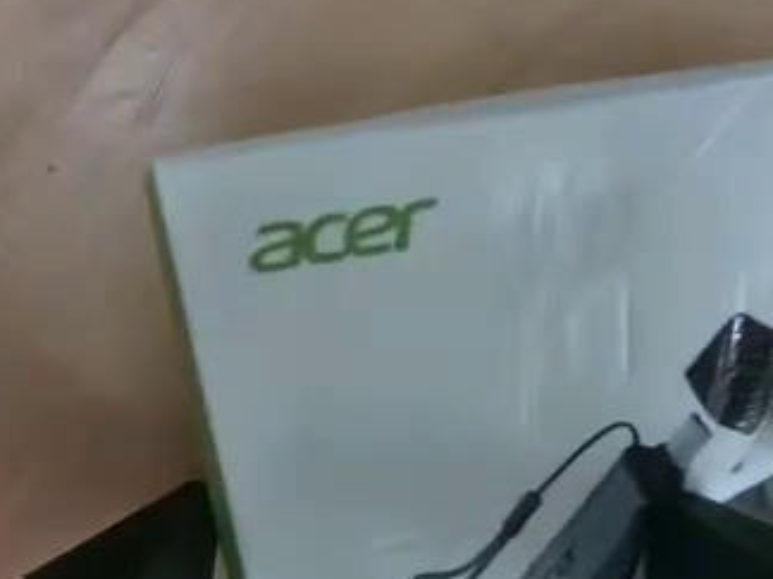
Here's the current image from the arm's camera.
Are my finger tips less than 2cm off from the white printed packet at pixel (x=537, y=325)? Write 1 for yes and 0 for no.
0

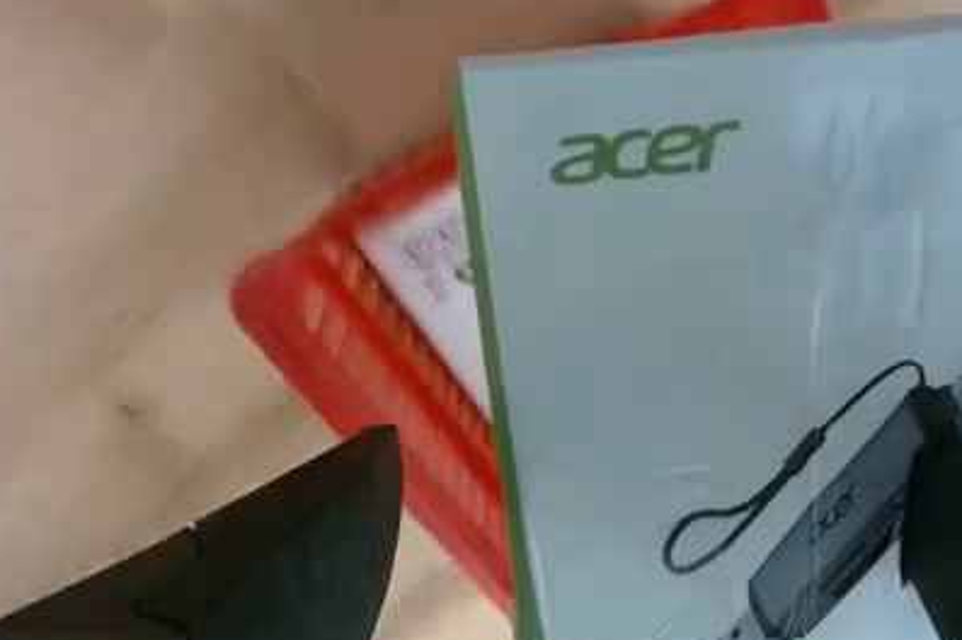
Are my finger tips less than 1cm off from the white printed packet? Write 1 for yes and 0 for no.
0

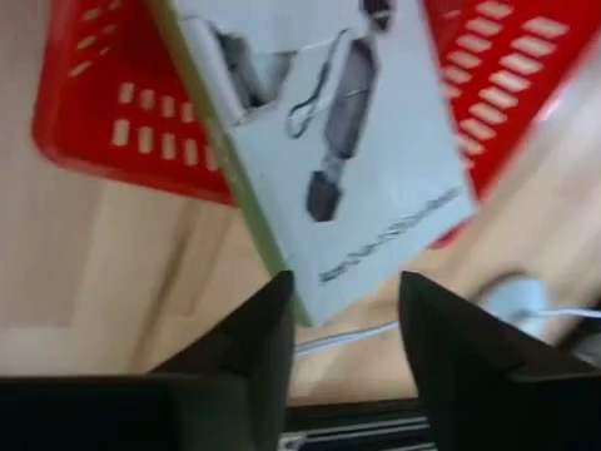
Are my finger tips less than 8cm off from the white packet at pixel (x=318, y=138)? Write 1 for yes and 0 for no.
1

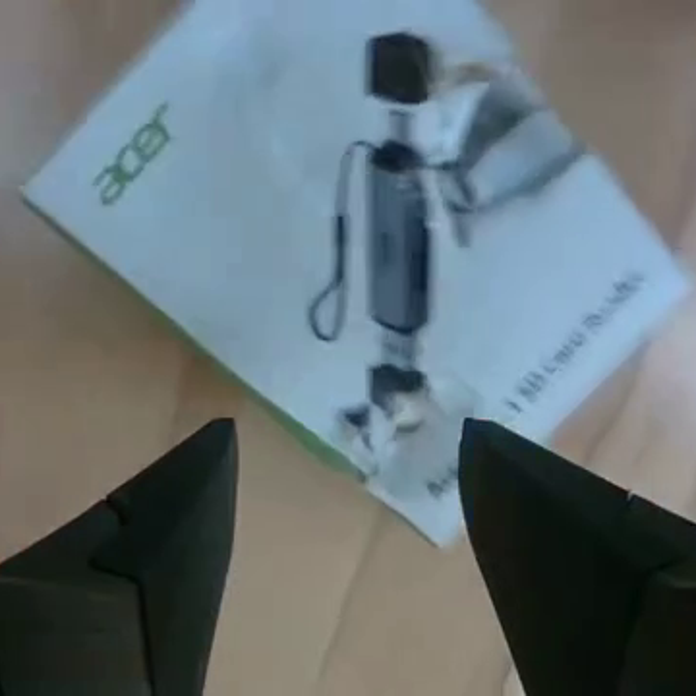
Are my finger tips less than 6cm off from the white printed packet at pixel (x=362, y=240)? Write 1 for yes and 0 for no.
1

